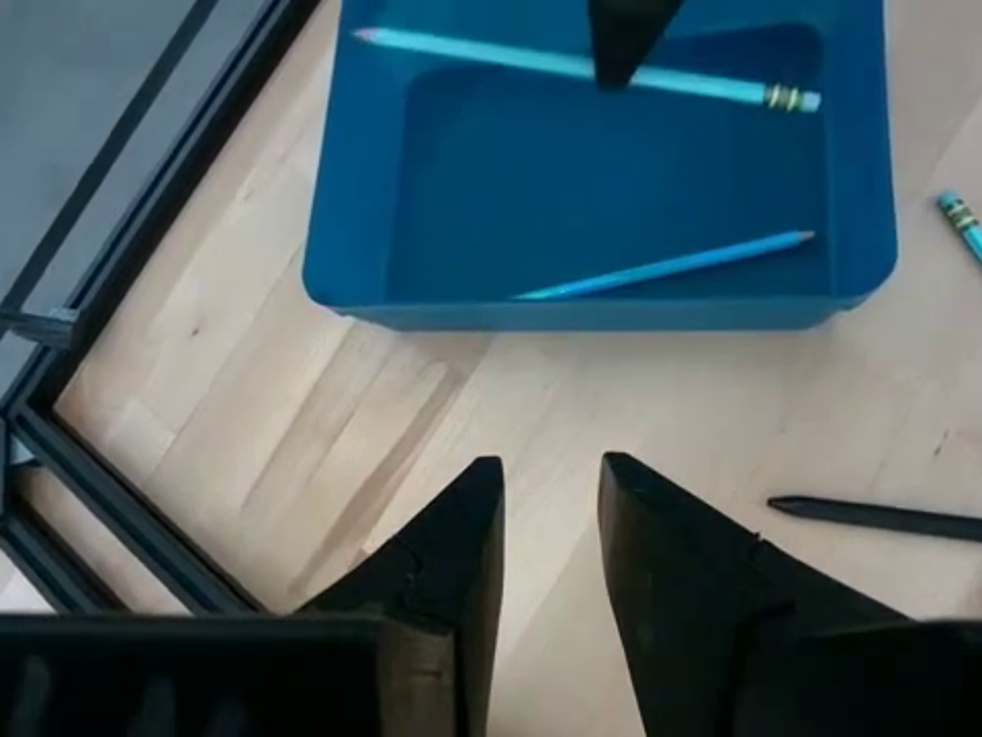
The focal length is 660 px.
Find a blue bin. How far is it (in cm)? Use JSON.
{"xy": [514, 183], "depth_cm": 37.5}
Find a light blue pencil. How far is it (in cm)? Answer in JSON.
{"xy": [667, 82], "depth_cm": 35.8}
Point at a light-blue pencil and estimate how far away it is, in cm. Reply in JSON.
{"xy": [682, 265], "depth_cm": 33.3}
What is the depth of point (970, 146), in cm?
30.9
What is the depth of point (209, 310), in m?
0.42
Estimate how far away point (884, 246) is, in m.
0.25
